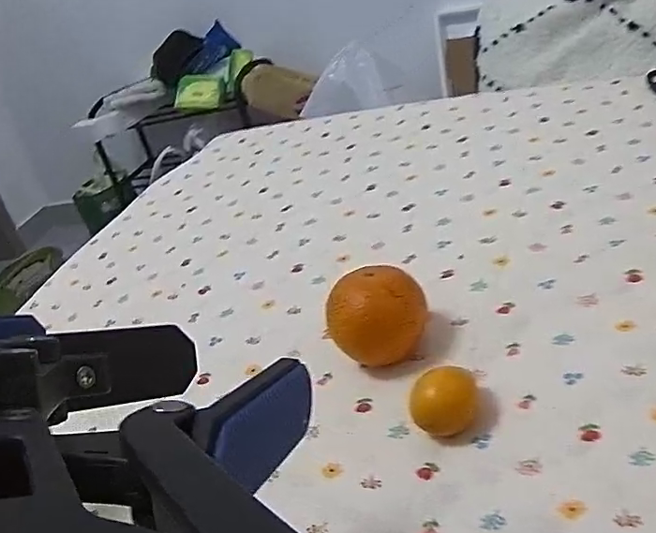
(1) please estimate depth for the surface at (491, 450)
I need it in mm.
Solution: The picture puts the surface at (491, 450) at a depth of 228 mm.
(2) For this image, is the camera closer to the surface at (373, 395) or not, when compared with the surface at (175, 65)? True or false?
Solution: True
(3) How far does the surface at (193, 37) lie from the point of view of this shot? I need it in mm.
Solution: From the viewpoint of this photo, the surface at (193, 37) is 1934 mm away.
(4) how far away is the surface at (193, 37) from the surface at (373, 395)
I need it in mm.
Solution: Straight-line distance, the surface at (373, 395) to the surface at (193, 37): 1849 mm.
